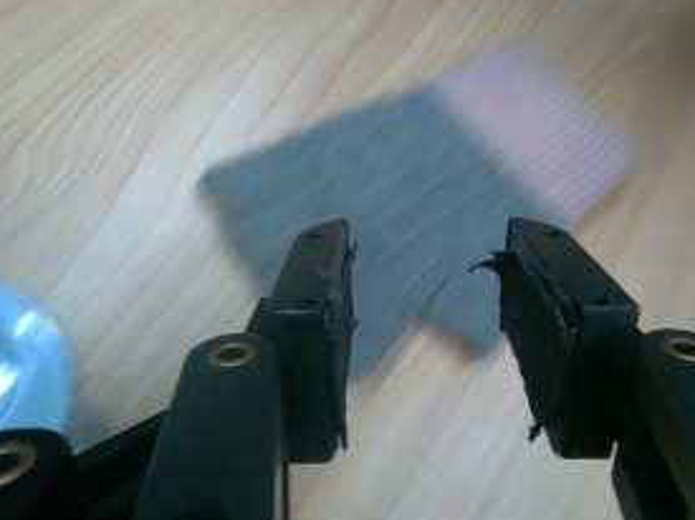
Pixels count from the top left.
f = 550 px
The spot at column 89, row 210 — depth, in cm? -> 20.2cm
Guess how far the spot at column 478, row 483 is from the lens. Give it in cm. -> 18.7cm
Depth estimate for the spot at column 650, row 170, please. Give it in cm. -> 28.3cm
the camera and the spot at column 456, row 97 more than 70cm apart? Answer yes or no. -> no
